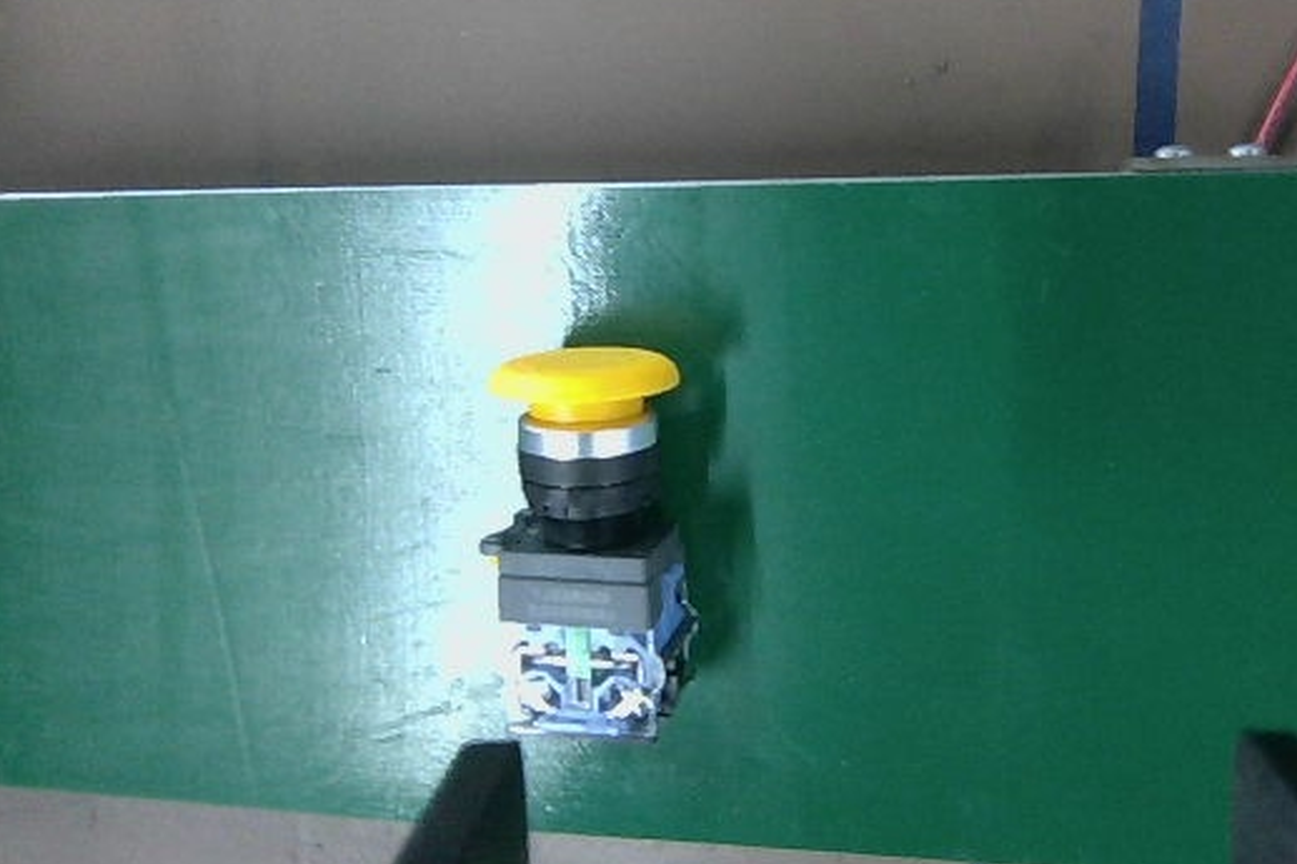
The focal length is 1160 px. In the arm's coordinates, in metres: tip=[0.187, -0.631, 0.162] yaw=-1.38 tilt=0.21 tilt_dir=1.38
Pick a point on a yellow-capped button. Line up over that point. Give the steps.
Yellow-capped button: at (577, 386)
Where the gripper would land: (928, 589)
Gap right in the picture ~ -0.069 m
Gap up in the picture ~ 0.047 m
Picture right, in the arm's axes = (cos(yaw), sin(yaw)) = (cos(-1.38), sin(-1.38)) = (0.190, -0.982)
Picture up, in the arm's axes = (-sin(yaw), cos(yaw)) = (0.982, 0.190)
Move = gap right * picture right + gap up * picture up = -0.069 * (0.190, -0.982) + 0.047 * (0.982, 0.190) = (0.033, 0.077) m
Goal = tip + move = (0.187, -0.631) + (0.033, 0.077) = (0.220, -0.554) m
Distance to move = sqrt(0.033**2 + 0.077**2) = 0.084 m
Already lined up (within 0.02 m)? 0.084 >= 0.02, so no
